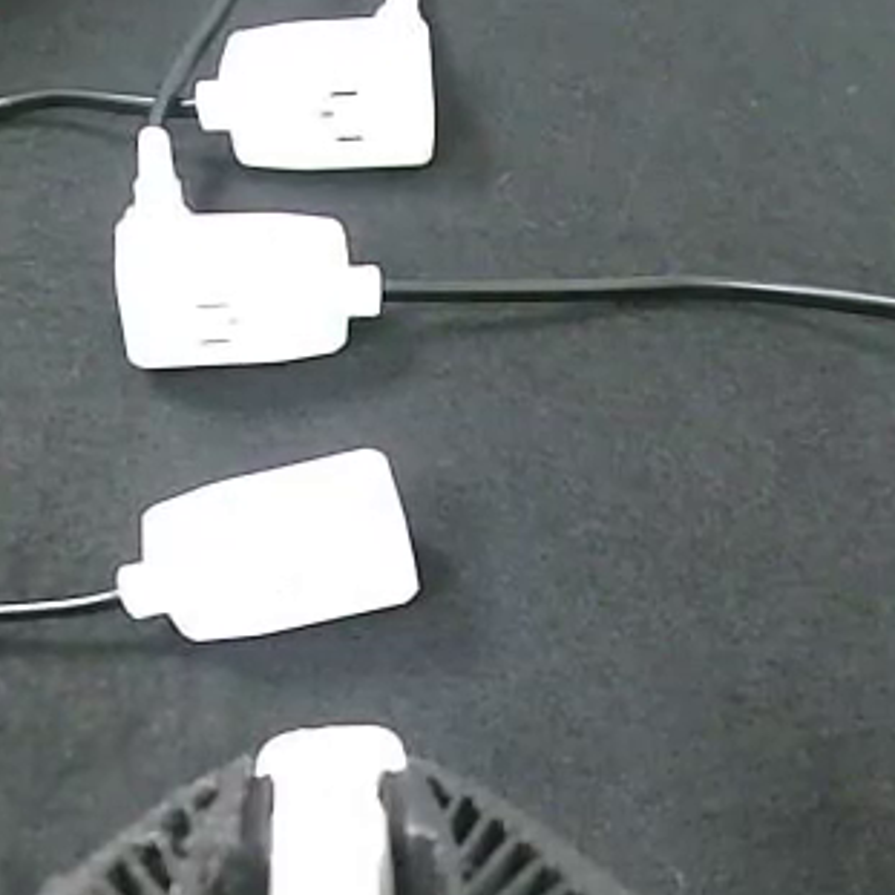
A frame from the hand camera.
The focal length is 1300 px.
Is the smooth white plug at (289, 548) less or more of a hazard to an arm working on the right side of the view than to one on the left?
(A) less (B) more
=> (A)
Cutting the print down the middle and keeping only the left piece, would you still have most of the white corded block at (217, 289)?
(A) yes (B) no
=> (A)
